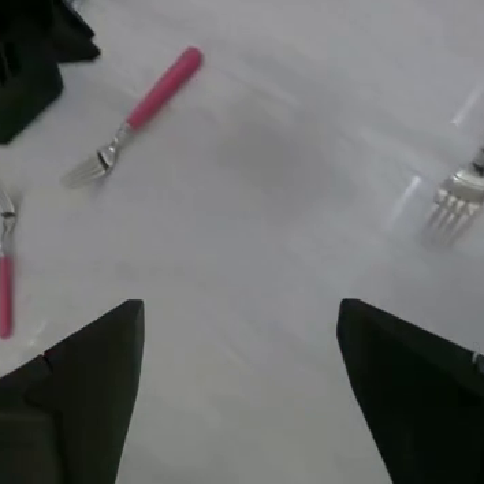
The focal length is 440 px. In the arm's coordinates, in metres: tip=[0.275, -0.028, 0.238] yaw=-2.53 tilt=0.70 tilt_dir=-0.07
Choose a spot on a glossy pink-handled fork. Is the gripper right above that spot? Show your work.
Glossy pink-handled fork: at (96, 167)
Where the gripper would land: (398, 282)
Gap right in the picture ≈ -0.294 m
Gap up in the picture ≈ 0.117 m
Picture right, in the arm's axes = (cos(yaw), sin(yaw)) = (cos(-2.53), sin(-2.53)) = (-0.819, -0.574)
Picture up, in the arm's axes = (-sin(yaw), cos(yaw)) = (0.574, -0.819)
Move = gap right × picture right + gap up × picture up = -0.294 × (-0.819, -0.574) + 0.117 × (0.574, -0.819) = (0.308, 0.073) m
New position = tip + move = (0.275, -0.028) + (0.308, 0.073) = (0.583, 0.045) m
Length of the move = √(0.308² + 0.073²) = 0.317 m
Lined up (within 0.02 m)? 0.317 ≥ 0.02, so no
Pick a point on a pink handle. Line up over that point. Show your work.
Pink handle: at (187, 64)
Where the gripper would land: (398, 282)
Gap right in the picture ≈ -0.174 m
Gap up in the picture ≈ 0.199 m
Picture right, in the arm's axes = (cos(yaw), sin(yaw)) = (cos(-2.53), sin(-2.53)) = (-0.819, -0.574)
Picture up, in the arm's axes = (-sin(yaw), cos(yaw)) = (0.574, -0.819)
Move = gap right × picture right + gap up × picture up = -0.174 × (-0.819, -0.574) + 0.199 × (0.574, -0.819) = (0.257, -0.063) m
New position = tip + move = (0.275, -0.028) + (0.257, -0.063) = (0.532, -0.091) m
Length of the move = √(0.257² + (-0.063)²) = 0.265 m
Lined up already (within 0.02 m)? 0.265 ≥ 0.02, so no
